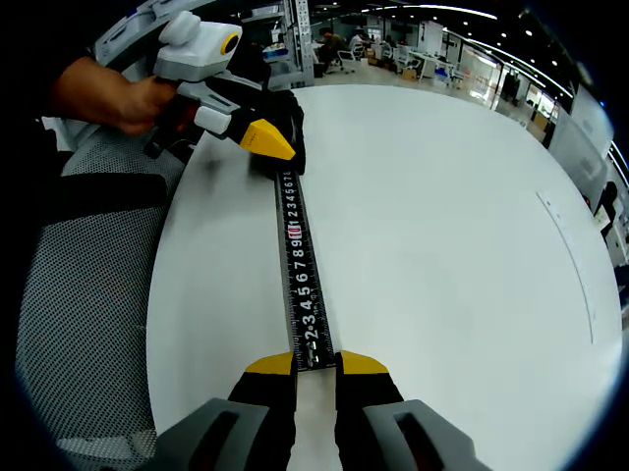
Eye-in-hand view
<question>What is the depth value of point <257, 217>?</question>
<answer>About 187 mm from the camera.</answer>
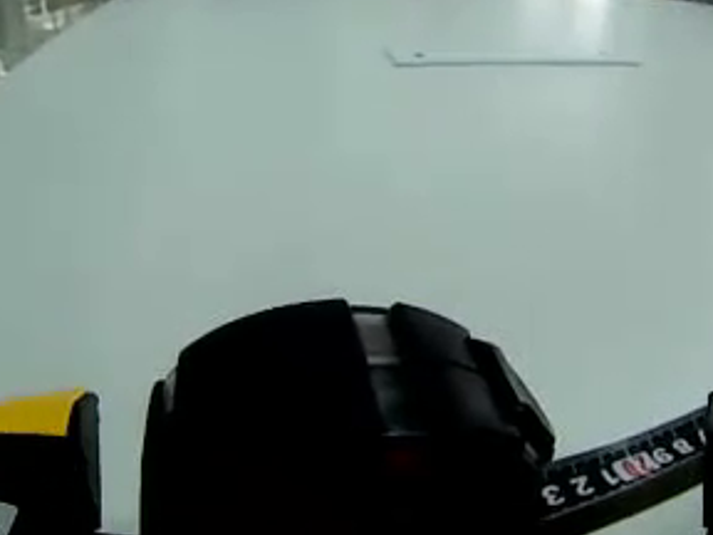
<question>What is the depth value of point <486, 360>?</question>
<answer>About 96 mm from the camera.</answer>
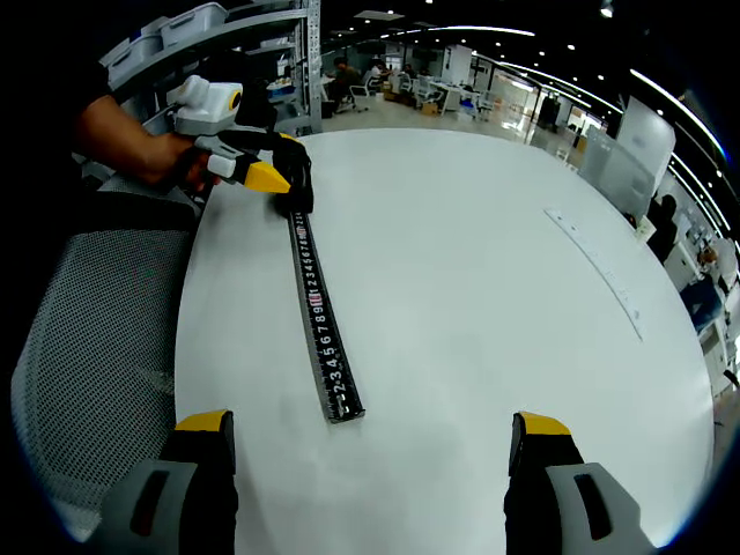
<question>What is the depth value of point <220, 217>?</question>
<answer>About 289 mm from the camera.</answer>
